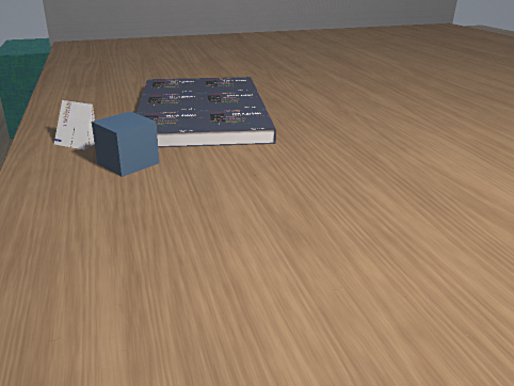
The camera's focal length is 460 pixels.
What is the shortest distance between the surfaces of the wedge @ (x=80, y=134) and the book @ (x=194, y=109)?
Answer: 4 centimeters
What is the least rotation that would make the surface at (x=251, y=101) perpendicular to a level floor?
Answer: 90°
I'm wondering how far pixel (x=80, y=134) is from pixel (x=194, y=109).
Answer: 15 centimeters
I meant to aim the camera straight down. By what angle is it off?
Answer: 62°
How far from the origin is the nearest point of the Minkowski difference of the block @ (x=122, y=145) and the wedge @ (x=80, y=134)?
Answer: 4 centimeters
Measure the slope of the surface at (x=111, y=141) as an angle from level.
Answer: 90°
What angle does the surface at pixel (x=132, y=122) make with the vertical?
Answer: 89°
